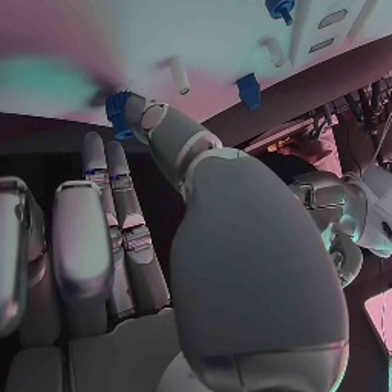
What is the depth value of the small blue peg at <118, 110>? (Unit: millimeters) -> About 115 mm.
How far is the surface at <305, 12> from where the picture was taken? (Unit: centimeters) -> About 10.0 cm.
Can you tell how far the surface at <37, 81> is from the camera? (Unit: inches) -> About 3.0 in.
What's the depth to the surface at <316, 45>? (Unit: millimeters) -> About 144 mm.
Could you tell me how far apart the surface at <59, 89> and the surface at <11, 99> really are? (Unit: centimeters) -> About 2.7 cm.
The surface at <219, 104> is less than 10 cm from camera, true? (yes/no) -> No.
